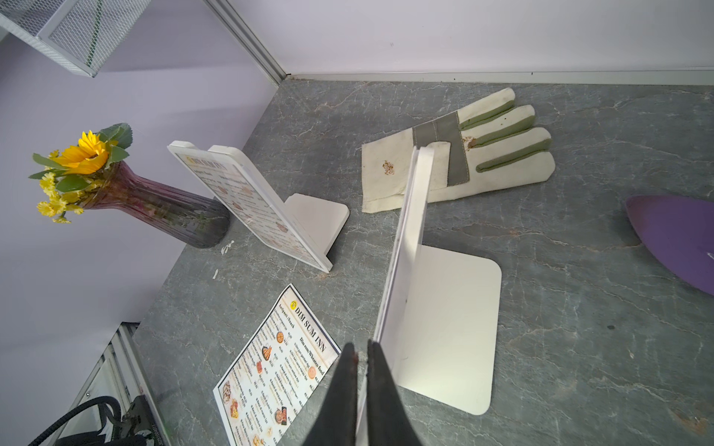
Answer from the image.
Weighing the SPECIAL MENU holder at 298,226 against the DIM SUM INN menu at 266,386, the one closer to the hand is the SPECIAL MENU holder.
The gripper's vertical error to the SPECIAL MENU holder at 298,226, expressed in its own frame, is 2.4 inches down.
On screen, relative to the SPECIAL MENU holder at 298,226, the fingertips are lower.
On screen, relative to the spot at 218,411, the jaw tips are higher.
